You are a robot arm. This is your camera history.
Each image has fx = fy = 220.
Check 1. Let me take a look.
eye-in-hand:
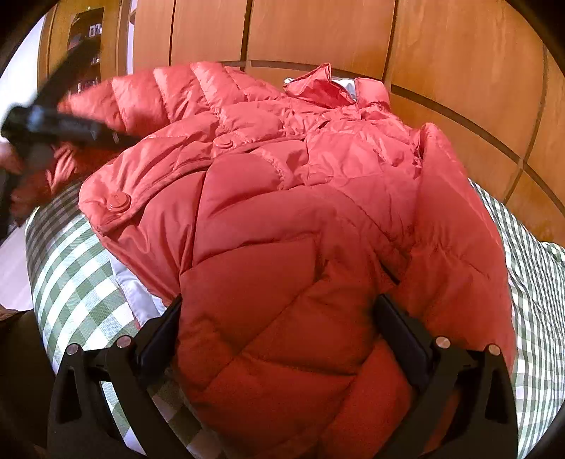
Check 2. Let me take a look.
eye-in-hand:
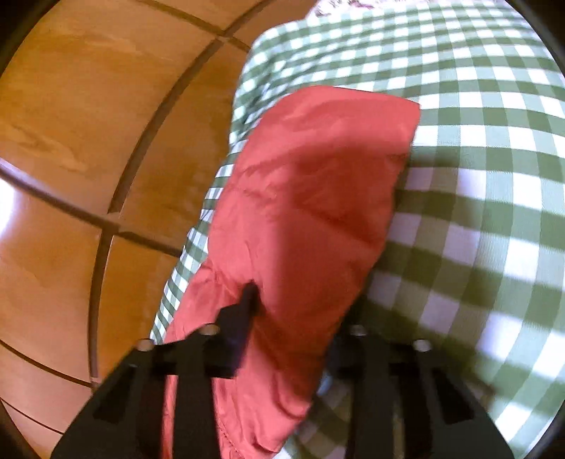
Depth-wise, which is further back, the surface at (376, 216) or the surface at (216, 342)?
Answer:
The surface at (376, 216) is further away.
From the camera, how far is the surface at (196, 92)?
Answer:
Roughly 29.4 centimeters.
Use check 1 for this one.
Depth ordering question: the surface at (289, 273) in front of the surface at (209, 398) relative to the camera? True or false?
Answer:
false
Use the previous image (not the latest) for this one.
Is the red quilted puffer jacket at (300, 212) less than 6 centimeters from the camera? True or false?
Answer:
false
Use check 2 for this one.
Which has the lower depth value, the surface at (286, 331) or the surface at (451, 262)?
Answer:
The surface at (451, 262) is nearer the lens.
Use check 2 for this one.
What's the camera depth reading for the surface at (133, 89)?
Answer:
Somewhere near 22.8 centimeters.
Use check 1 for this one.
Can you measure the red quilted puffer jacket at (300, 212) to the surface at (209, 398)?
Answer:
I get 9.9 centimeters.
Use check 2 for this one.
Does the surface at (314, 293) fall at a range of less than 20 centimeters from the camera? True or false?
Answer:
true
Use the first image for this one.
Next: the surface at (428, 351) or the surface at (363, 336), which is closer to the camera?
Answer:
the surface at (428, 351)
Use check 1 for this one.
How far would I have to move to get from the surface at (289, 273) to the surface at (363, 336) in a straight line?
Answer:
About 4.7 centimeters.
